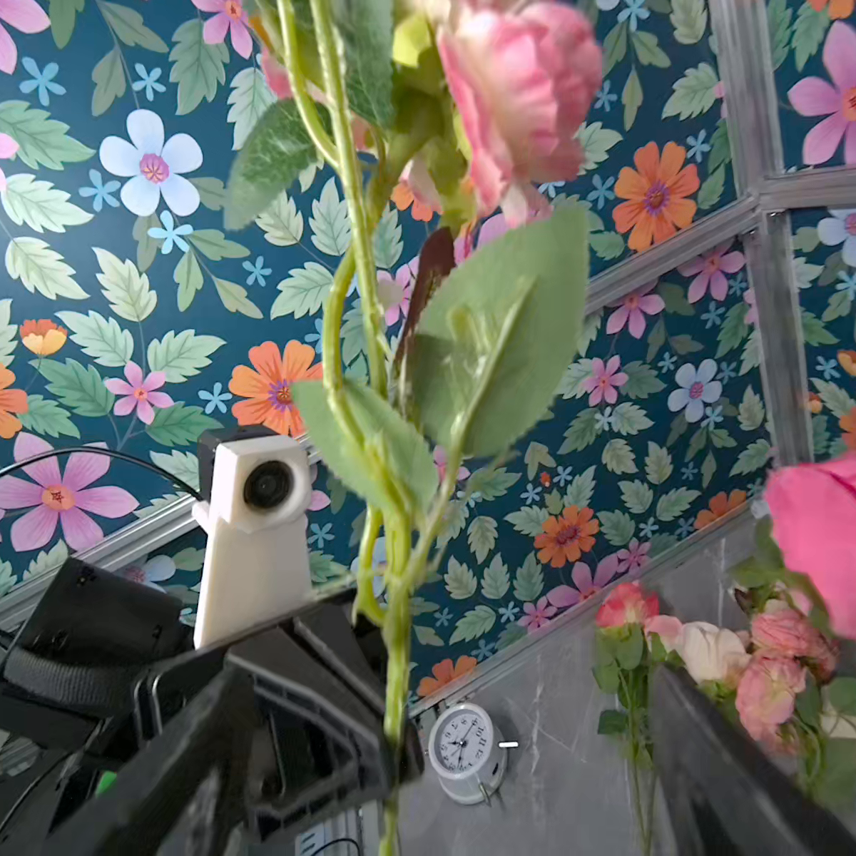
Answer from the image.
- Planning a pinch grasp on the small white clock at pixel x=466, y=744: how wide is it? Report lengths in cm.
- My estimate is 8.4 centimetres.
